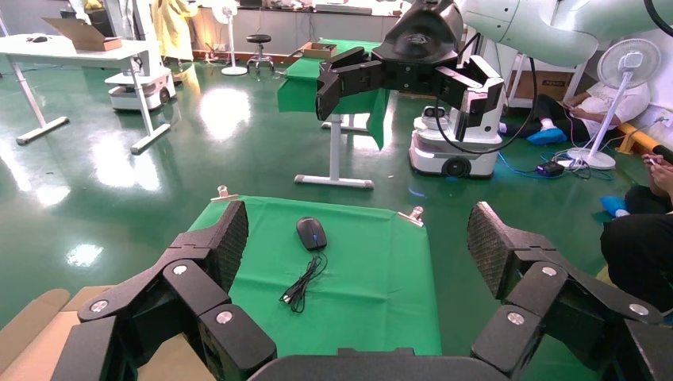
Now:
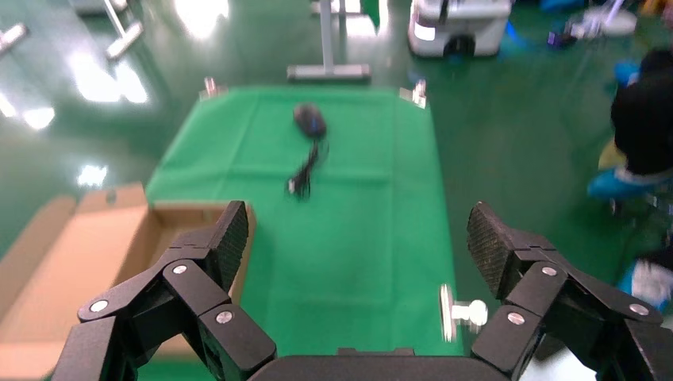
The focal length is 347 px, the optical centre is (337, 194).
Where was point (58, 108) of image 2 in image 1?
[73, 191]
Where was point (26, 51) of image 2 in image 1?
[60, 138]
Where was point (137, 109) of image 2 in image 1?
[149, 196]
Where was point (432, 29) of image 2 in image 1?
[432, 149]
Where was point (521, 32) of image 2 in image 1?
[513, 159]
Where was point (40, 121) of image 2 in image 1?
[51, 199]
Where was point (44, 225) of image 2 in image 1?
[29, 317]
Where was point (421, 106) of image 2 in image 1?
[418, 226]
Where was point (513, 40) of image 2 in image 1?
[505, 165]
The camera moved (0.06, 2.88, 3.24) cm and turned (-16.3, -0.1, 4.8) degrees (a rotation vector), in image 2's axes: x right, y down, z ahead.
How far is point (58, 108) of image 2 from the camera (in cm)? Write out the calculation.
Same point in image 1: (73, 191)
Lens distortion: small
Corrected for the turn = (73, 191) rotated by (16.3, 0.1, -4.8) degrees = (61, 113)
Parallax in y = 113 - 108 = 5 px, too small to triangulate
Depth: about 219.0 cm
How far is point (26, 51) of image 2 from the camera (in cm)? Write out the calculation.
Same point in image 1: (60, 138)
Lens distortion: small
Corrected for the turn = (60, 138) rotated by (16.3, 0.1, -4.8) degrees = (30, 56)
Parallax in y = 56 - 51 = 5 px, too small to triangulate
Depth: about 267.3 cm
